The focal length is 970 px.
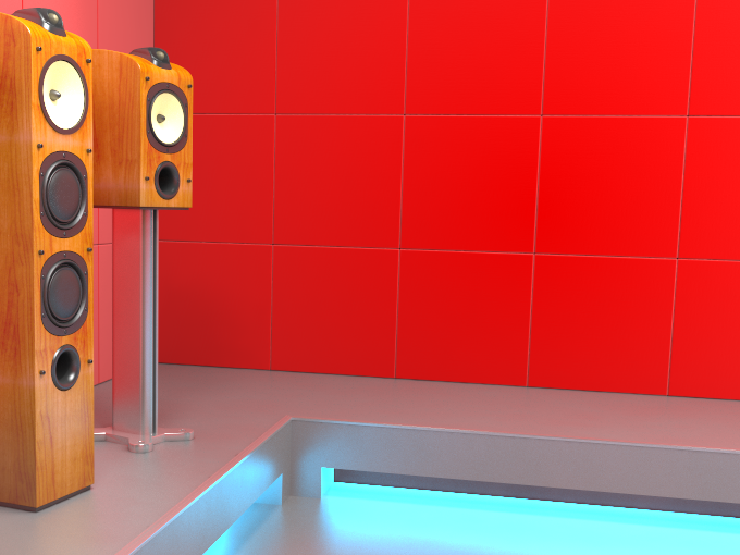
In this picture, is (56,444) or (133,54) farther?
(133,54)

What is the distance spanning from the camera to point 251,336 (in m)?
3.81

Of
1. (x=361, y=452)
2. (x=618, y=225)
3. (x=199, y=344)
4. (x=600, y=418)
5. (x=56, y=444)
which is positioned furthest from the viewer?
(x=199, y=344)

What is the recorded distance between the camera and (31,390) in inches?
77.0

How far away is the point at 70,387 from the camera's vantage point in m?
2.06

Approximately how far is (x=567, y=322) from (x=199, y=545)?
1.88 metres

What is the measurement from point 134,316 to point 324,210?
4.24 feet

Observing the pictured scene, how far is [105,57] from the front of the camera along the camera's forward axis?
2481mm

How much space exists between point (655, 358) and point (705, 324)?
0.21 meters

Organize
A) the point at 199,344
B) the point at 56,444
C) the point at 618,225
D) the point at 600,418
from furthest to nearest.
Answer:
the point at 199,344, the point at 618,225, the point at 600,418, the point at 56,444

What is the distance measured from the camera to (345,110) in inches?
145

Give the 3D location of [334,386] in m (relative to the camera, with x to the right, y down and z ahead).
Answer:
(-0.13, 0.40, 3.51)

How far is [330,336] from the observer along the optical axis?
3.76 m

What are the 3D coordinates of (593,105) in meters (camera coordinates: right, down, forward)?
(0.80, -0.61, 3.54)

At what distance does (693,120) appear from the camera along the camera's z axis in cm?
349

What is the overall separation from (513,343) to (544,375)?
168 mm

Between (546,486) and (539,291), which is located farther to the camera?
(539,291)

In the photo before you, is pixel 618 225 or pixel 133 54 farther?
pixel 618 225

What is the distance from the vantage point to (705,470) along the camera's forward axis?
278 centimetres

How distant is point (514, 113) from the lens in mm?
3586

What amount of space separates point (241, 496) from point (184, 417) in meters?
0.53

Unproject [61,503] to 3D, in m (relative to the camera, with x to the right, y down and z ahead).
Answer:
(-0.67, 0.49, 2.05)

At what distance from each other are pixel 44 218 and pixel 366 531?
1.29 metres
